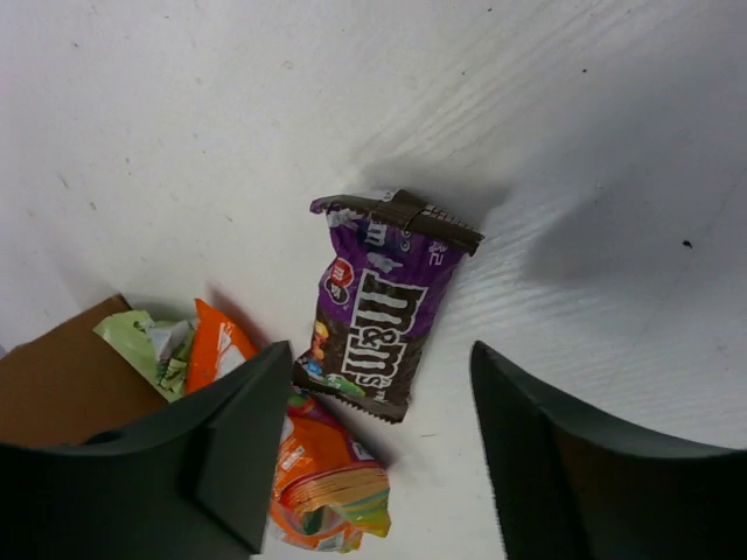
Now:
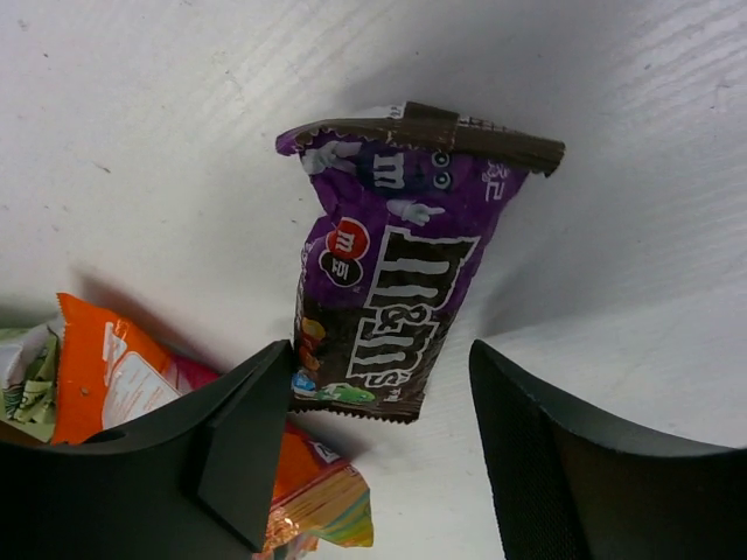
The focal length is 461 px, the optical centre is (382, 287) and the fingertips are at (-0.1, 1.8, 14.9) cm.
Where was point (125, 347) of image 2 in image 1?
[229, 341]
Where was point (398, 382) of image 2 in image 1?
[381, 385]
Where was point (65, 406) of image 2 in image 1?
[191, 383]
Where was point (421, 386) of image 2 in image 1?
[404, 395]
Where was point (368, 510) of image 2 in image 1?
[385, 505]
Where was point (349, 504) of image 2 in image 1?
[369, 494]
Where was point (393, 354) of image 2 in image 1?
[375, 363]
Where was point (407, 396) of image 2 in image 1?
[392, 400]
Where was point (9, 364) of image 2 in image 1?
[162, 344]
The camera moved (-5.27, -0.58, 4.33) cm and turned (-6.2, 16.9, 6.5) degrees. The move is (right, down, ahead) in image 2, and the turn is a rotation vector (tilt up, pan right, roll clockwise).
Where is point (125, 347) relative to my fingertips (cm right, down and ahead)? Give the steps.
Match in image 1: (229, 341)
Lens distortion: small
With the camera's turn undone = (229, 341) rotated by (6.2, -16.9, -6.5) degrees = (65, 323)
Shift in x = 65 − 125 = -60 px
Pixels from centre = 65 − 382 = -317 px
Depth = (focal length × move right − pixels from centre × move ahead) ÷ shift = (461 × (-5.27) − (-317) × 4.33) ÷ (-60) = (-2429.47 − (-1372.61)) ÷ (-60) = -1056.86 ÷ (-60) = 17.6 cm
Right of the camera = (x − centre x) × depth ÷ focal length = (125 − 382) × 17.6 ÷ 461 = -9.8 cm
Down from the camera = (y − centre y) × depth ÷ focal length = (347 − 287) × 17.6 ÷ 461 = 2.3 cm
From the fingertips = (right, down, depth) − fingertips = (-9.8, 2.3, 17.6) − (-0.1, 1.8, 14.9) = (-9.7, 0.5, 2.7) cm
Would closing now pinch that exact spot? no
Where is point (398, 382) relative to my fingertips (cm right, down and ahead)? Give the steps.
Match in image 1: (381, 385)
Lens distortion: small
With the camera's turn undone = (381, 385) rotated by (6.2, -16.9, -6.5) degrees = (251, 344)
Shift in x = 251 − 398 = -147 px
Pixels from centre = 251 − 382 = -131 px
Depth = (focal length × move right − pixels from centre × move ahead) ÷ shift = (461 × (-5.27) − (-131) × 4.33) ÷ (-147) = (-2429.47 − (-567.23)) ÷ (-147) = -1862.24 ÷ (-147) = 12.7 cm
Right of the camera = (x − centre x) × depth ÷ focal length = (398 − 382) × 12.7 ÷ 461 = 0.4 cm
Down from the camera = (y − centre y) × depth ÷ focal length = (382 − 287) × 12.7 ÷ 461 = 2.6 cm
From the fingertips = (right, down, depth) − fingertips = (0.4, 2.6, 12.7) − (-0.1, 1.8, 14.9) = (0.5, 0.8, -2.2) cm
Would closing now pinch that exact spot? maybe
